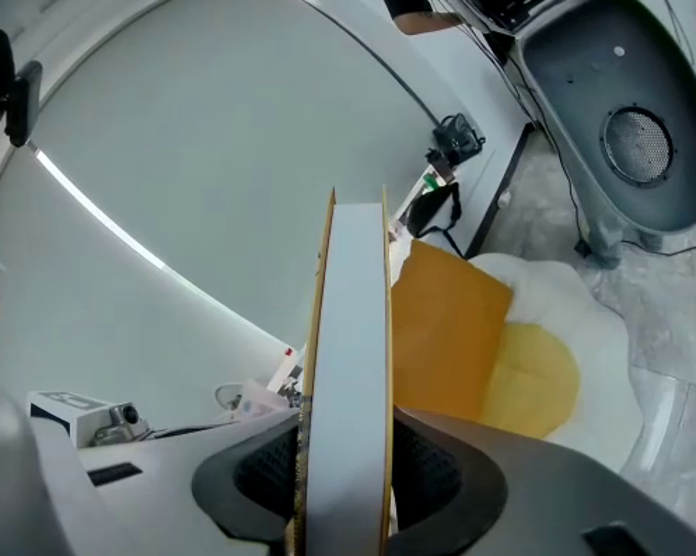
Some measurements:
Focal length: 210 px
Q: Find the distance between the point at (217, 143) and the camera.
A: Roughly 786mm.
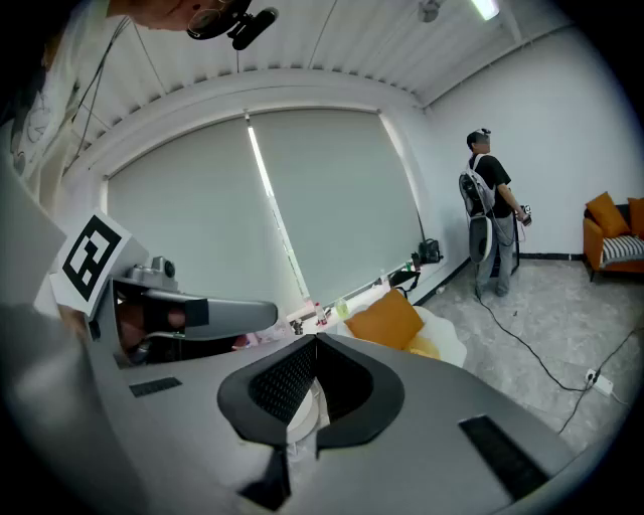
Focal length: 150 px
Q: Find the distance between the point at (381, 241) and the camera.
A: Roughly 1599mm.
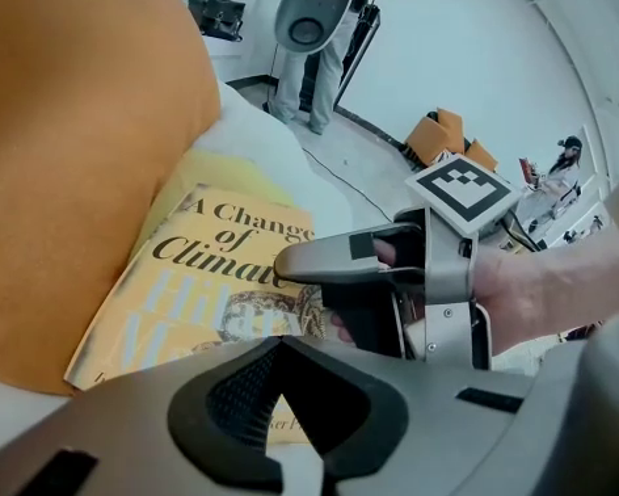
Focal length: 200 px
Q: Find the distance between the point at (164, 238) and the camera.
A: Roughly 146mm.
